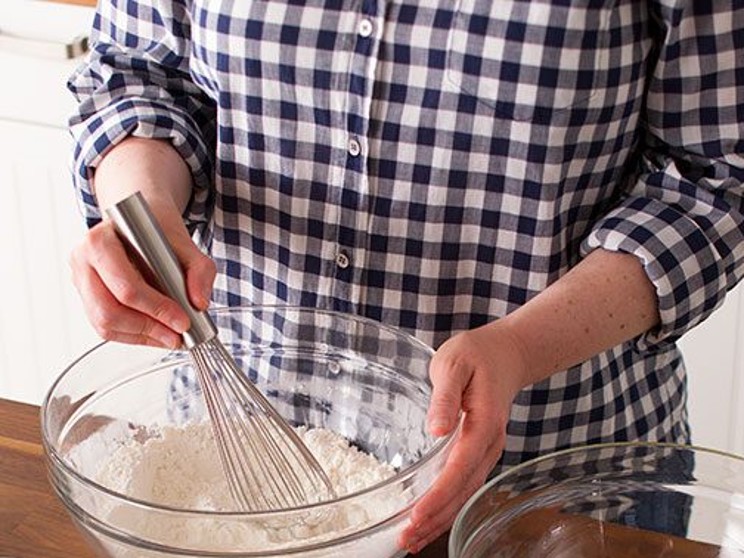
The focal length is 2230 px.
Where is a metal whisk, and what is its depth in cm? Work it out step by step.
Position in the image: (228, 387)
Edge pixels: (121, 201), (293, 505)
Span in the image = sqrt((293 - 121)^2 + (505 - 201)^2) = 349 px
Physical span: about 21.5 cm
Depth = focal length * physical span / span in the image = 2230 * 21.5 / 349 = 137.4 cm
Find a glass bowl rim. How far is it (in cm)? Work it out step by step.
Position in the image: (242, 514)
Edge pixels: (42, 434), (458, 422)
Span in the image = sqrt((458 - 42)^2 + (434 - 422)^2) = 416 px
Physical span: about 24.7 cm
Depth = focal length * physical span / span in the image = 2230 * 24.7 / 416 = 132.4 cm
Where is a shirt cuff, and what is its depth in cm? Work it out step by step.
Position in the image: (665, 263)
Edge pixels: (628, 200), (700, 321)
Span in the image = sqrt((700 - 628)^2 + (321 - 200)^2) = 141 px
Physical span: about 9.4 cm
Depth = focal length * physical span / span in the image = 2230 * 9.4 / 141 = 148.7 cm
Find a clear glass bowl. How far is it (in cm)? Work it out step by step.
Position in the image: (251, 545)
Edge pixels: (56, 489), (452, 436)
Span in the image = sqrt((452 - 56)^2 + (489 - 436)^2) = 400 px
Physical span: about 25.2 cm
Depth = focal length * physical span / span in the image = 2230 * 25.2 / 400 = 140.5 cm
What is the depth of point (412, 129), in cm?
150.3
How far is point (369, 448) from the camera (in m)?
1.468
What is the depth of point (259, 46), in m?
1.509
